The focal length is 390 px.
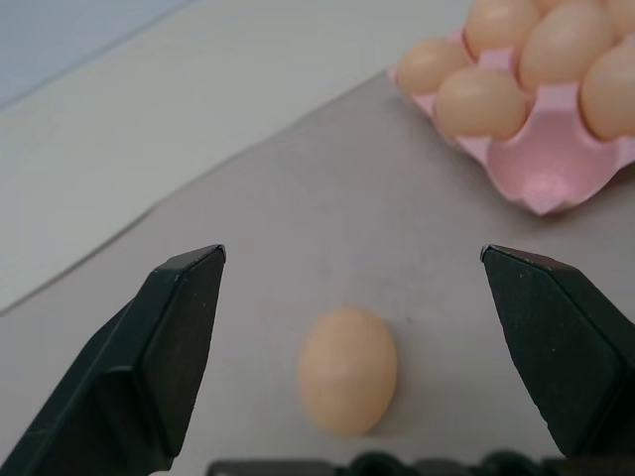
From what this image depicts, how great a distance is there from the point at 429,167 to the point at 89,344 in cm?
19.3

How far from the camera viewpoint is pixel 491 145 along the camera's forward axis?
17.7 centimetres

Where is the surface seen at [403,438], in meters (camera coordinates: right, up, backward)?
(0.032, -0.074, -0.144)

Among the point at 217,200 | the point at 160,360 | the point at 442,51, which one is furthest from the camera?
the point at 217,200

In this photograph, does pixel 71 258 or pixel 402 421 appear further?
pixel 71 258

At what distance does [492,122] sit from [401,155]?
5.8 centimetres

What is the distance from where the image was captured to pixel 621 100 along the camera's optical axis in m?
0.163

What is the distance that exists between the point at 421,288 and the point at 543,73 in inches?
4.79

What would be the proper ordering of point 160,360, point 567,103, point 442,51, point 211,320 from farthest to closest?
point 442,51
point 567,103
point 211,320
point 160,360

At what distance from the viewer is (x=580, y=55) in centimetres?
17.8

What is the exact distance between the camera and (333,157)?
9.71 inches

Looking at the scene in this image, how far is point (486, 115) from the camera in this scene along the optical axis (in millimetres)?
181

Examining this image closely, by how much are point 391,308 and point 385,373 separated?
0.140ft

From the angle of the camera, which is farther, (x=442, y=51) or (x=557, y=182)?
(x=442, y=51)

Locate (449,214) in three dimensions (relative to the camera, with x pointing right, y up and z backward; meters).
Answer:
(0.066, 0.012, -0.196)

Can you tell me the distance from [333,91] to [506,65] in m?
0.124

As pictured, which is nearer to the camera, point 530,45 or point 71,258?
point 530,45

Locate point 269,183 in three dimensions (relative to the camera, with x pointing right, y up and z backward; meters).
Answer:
(-0.031, 0.036, -0.252)

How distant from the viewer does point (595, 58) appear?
177 mm

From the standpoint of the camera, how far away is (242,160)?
10.86 inches

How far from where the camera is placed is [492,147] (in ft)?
0.581

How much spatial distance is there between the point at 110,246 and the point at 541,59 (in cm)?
27.9

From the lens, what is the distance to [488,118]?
0.594 ft
